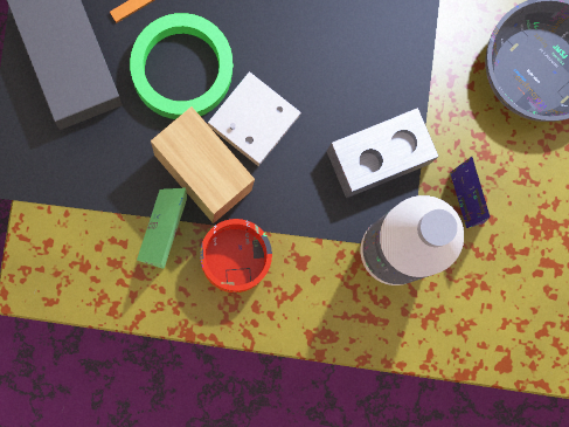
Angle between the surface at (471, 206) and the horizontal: 90°
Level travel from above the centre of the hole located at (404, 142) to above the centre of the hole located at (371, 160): 3.6 centimetres
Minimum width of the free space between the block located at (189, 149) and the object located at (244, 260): 0.7 centimetres
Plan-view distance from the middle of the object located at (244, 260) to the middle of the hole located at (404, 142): 19.5 centimetres
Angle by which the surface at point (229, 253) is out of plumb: 90°
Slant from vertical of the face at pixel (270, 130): 90°
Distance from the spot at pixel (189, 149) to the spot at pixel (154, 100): 8.2 centimetres
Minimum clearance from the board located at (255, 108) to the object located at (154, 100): 0.5 centimetres
